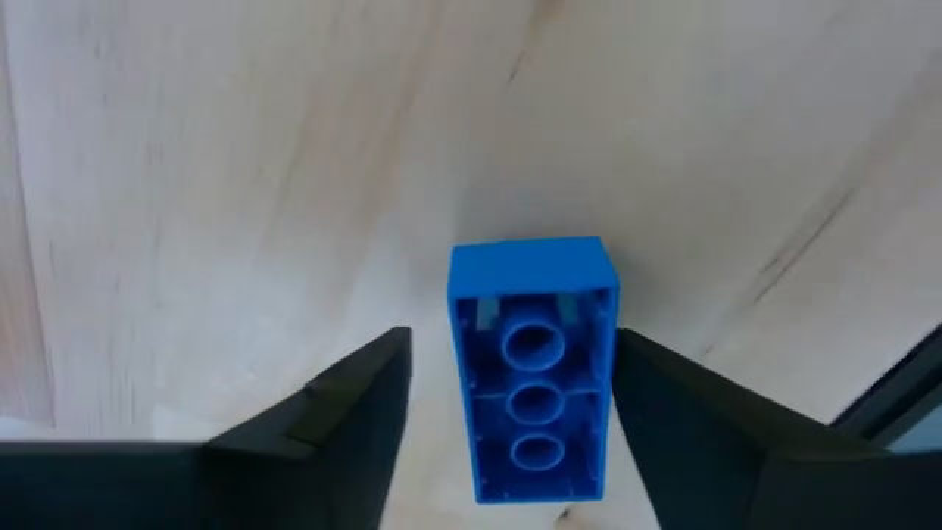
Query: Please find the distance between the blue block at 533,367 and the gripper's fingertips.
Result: 1.7 cm
